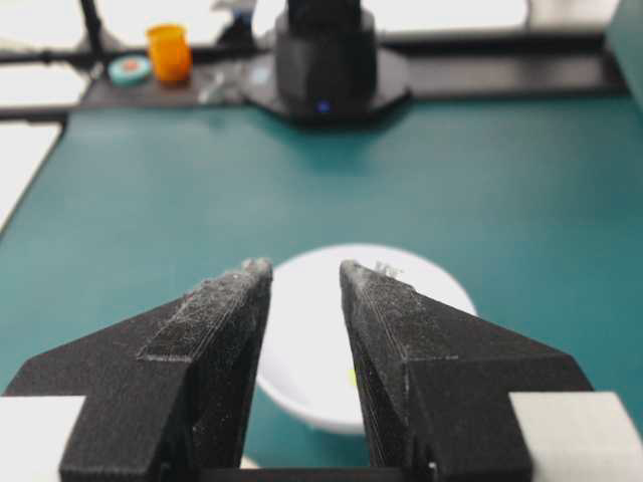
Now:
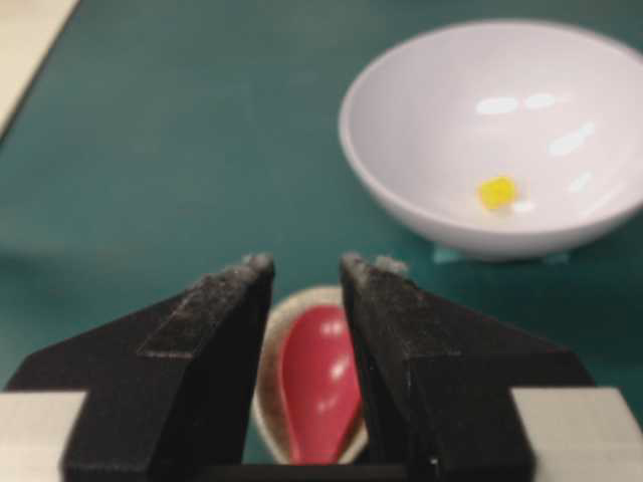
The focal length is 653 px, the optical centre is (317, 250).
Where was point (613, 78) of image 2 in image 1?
[435, 294]
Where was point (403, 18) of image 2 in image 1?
[296, 208]
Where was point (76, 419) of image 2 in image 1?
on the gripper
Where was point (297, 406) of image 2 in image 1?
out of view
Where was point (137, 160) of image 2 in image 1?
[69, 330]
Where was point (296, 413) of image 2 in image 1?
out of view
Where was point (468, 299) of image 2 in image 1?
[328, 461]
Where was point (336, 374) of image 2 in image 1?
out of view
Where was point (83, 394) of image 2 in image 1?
on the gripper
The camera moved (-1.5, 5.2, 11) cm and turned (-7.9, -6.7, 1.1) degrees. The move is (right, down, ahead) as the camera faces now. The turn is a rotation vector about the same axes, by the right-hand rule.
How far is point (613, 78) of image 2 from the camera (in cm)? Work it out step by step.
Match in image 1: (435, 294)
Lens distortion: small
Without the rotation = (435, 294) rotated by (7.9, 6.7, -1.1) degrees = (516, 201)
Parallax in y = 201 - 78 = 123 px
Pixels from centre = 201 - 250 = -49 px
Depth = (focal length * move down - pixels from centre * move ahead) / parallax = (653 * 5.2 - (-49) * 11) / 123 = (3395.6 - (-539)) / 123 = 3934.6 / 123 = 32.0 cm
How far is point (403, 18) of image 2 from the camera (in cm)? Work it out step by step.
Match in image 1: (296, 208)
Lens distortion: small
Without the rotation = (296, 208) rotated by (7.9, 6.7, -1.1) degrees = (371, 116)
Parallax in y = 116 - 18 = 98 px
Pixels from centre = 116 - 250 = -134 px
Depth = (focal length * move down - pixels from centre * move ahead) / parallax = (653 * 5.2 - (-134) * 11) / 98 = (3395.6 - (-1474)) / 98 = 4869.6 / 98 = 49.7 cm
